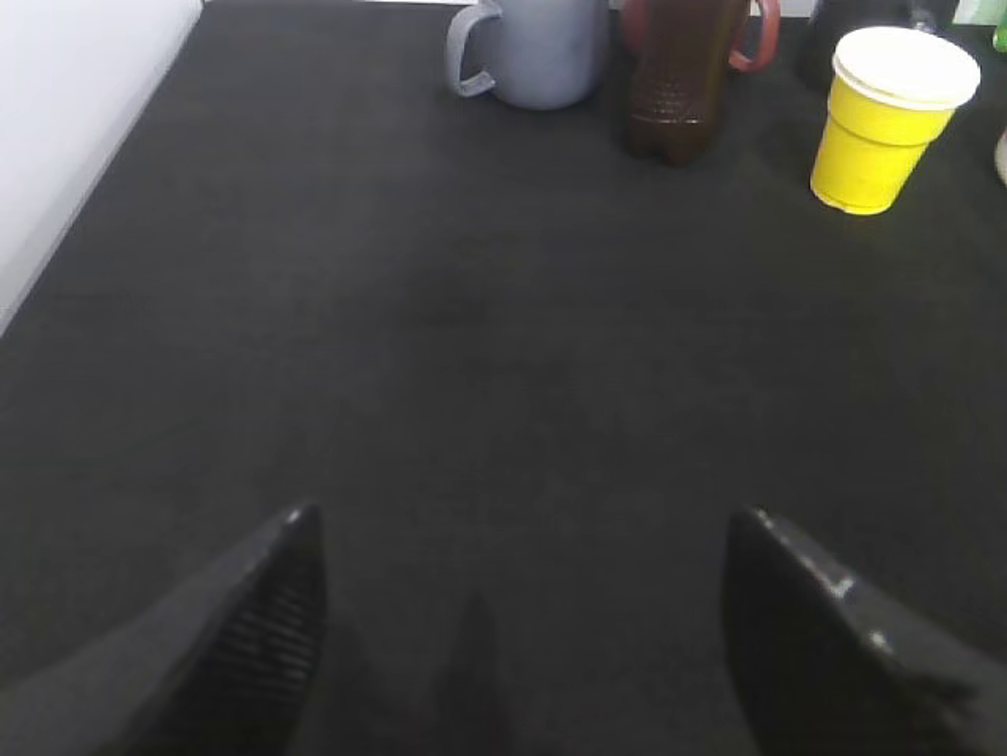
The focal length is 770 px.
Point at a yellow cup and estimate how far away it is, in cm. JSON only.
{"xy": [903, 79], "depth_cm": 40.5}
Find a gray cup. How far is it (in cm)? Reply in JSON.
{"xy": [543, 48], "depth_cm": 45.7}
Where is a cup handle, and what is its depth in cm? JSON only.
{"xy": [460, 35], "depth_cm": 47.1}
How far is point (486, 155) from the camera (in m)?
0.48
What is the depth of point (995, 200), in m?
0.46
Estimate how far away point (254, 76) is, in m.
0.54
